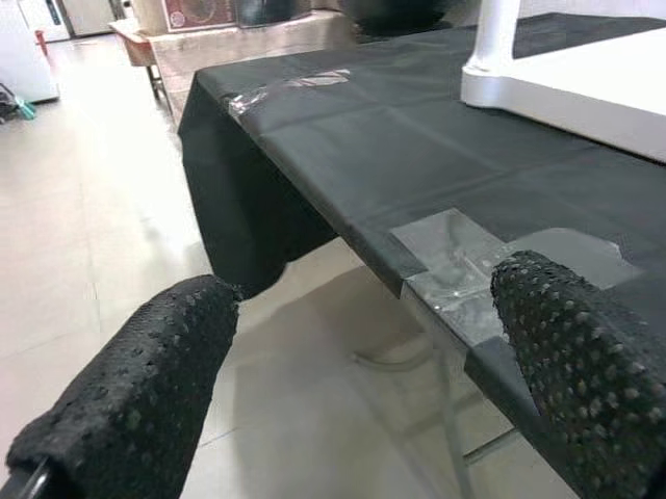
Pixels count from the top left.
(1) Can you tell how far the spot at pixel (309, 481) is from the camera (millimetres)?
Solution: About 789 millimetres.
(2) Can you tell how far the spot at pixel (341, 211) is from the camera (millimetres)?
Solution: About 273 millimetres.
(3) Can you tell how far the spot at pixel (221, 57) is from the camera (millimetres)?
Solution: About 1072 millimetres.
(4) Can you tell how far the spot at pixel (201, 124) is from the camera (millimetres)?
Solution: About 687 millimetres.
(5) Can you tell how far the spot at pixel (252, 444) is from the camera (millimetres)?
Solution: About 841 millimetres.
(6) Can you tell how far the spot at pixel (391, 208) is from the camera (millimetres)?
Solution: About 266 millimetres.
